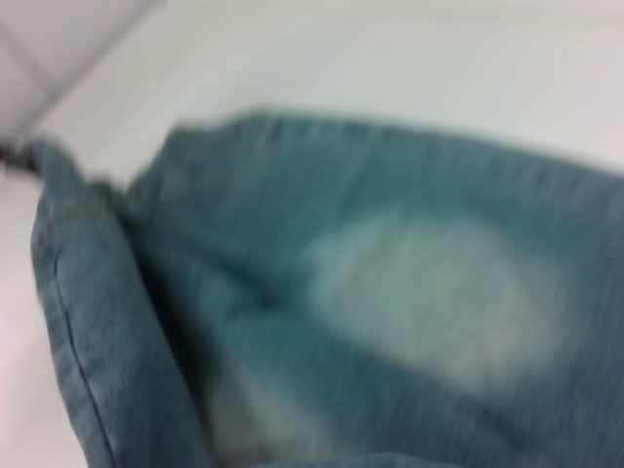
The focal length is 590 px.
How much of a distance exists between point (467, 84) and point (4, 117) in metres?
0.656

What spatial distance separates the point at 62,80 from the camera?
2.806 ft

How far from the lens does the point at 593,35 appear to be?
1.392 feet

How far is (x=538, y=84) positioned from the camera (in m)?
0.424

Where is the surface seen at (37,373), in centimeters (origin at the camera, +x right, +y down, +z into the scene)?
(-23.5, 11.6, 49.8)

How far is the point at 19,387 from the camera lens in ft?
1.635

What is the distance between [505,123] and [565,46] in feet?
0.249

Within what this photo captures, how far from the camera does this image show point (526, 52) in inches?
17.61

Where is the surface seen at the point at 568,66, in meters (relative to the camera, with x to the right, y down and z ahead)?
(0.176, -0.118, 0.418)

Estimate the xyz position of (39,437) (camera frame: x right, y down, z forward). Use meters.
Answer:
(-0.210, 0.152, 0.449)

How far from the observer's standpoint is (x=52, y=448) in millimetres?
435

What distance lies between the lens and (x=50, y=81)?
845mm

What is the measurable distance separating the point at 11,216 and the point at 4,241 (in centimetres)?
4.4

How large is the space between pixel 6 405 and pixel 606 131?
50.3 centimetres

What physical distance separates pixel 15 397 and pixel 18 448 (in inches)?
2.18

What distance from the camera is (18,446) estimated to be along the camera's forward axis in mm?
457

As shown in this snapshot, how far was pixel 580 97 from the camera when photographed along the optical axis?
399 mm
